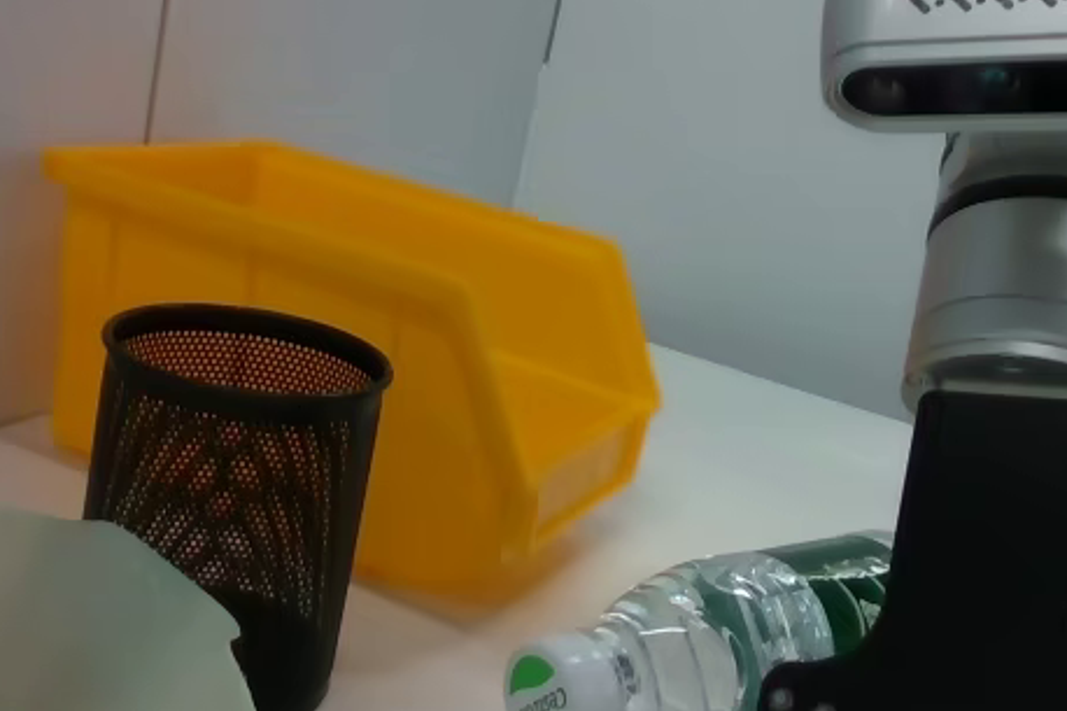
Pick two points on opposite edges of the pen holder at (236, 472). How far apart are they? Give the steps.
Physical span ~ 7.6 cm
Opposite edges: (87, 486), (356, 539)
Span in pixels = sqrt((356 - 87)**2 + (539 - 486)**2) = 274 px
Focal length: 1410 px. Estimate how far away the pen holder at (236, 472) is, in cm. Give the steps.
Distance = focal length * physical span / span in pixels = 1410 * 7.6 / 274 = 39.1 cm
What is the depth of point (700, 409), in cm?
80.8
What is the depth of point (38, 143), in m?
0.550
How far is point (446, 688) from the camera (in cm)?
45.1
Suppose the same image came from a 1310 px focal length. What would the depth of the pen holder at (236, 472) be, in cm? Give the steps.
Distance = focal length * physical span / span in pixels = 1310 * 7.6 / 274 = 36.3 cm
